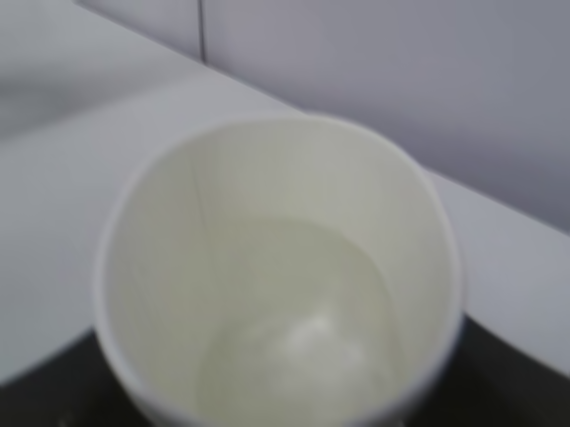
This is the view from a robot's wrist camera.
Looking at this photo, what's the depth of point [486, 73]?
27.2cm.

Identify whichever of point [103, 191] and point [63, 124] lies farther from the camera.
Point [63, 124].

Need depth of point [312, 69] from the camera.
36.2cm.

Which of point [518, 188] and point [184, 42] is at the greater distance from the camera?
Point [184, 42].

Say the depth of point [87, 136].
31.7cm.

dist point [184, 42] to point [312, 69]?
16.8cm.

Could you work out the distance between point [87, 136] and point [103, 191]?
7.1cm.

